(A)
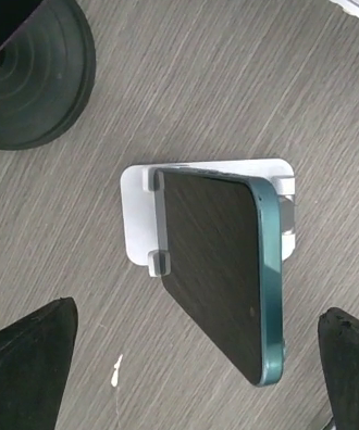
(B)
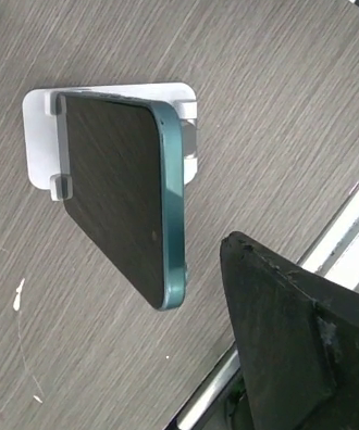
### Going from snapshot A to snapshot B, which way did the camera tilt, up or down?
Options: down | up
down

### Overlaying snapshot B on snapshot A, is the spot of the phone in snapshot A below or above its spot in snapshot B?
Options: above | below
below

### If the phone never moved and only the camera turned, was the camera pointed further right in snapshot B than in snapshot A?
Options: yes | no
yes

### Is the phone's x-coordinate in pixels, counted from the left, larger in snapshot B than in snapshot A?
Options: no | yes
no

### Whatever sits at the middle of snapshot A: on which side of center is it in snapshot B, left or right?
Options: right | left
left

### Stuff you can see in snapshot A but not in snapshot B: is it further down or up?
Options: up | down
up

